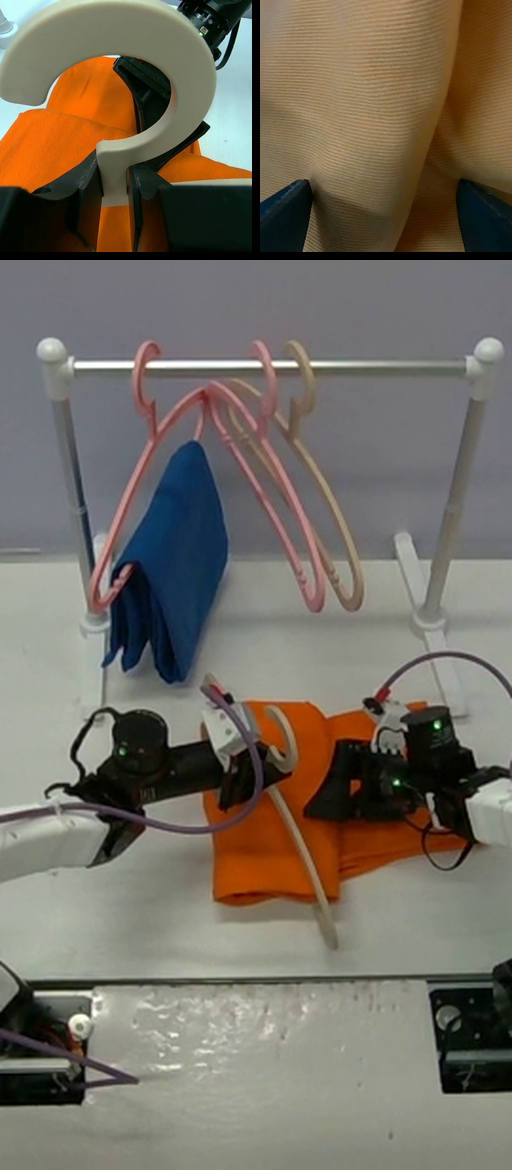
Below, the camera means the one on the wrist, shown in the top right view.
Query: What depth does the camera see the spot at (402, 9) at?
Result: Roughly 10.2 cm.
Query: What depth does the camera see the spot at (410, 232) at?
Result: Roughly 15.2 cm.
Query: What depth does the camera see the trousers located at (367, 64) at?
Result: Roughly 11.0 cm.
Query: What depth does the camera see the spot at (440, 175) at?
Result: Roughly 14.2 cm.
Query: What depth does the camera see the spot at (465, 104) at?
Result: Roughly 13.0 cm.
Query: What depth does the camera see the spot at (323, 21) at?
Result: Roughly 12.6 cm.
